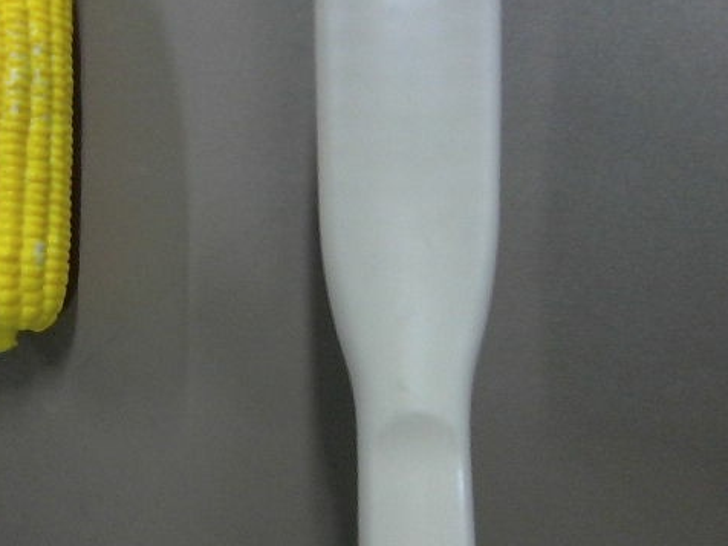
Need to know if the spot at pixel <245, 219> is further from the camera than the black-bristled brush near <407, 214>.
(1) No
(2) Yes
2
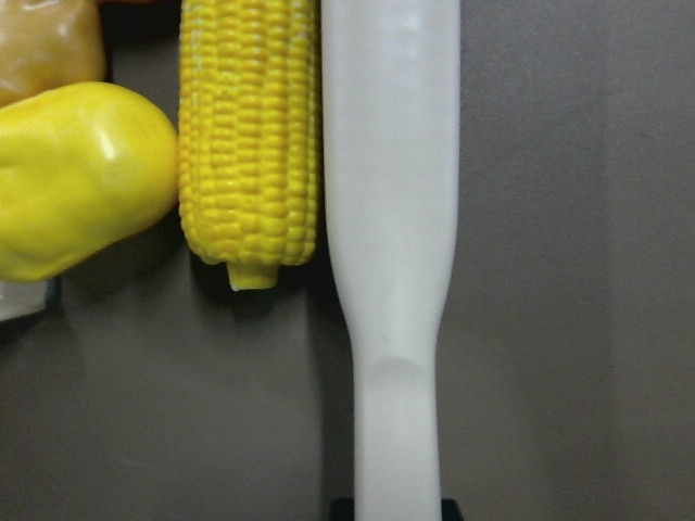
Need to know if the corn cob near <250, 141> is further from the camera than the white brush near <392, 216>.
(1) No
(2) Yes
2
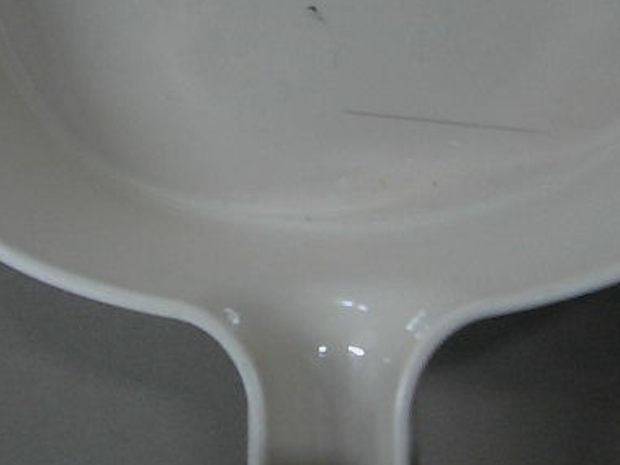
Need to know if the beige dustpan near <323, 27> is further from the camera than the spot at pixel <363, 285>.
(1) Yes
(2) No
1
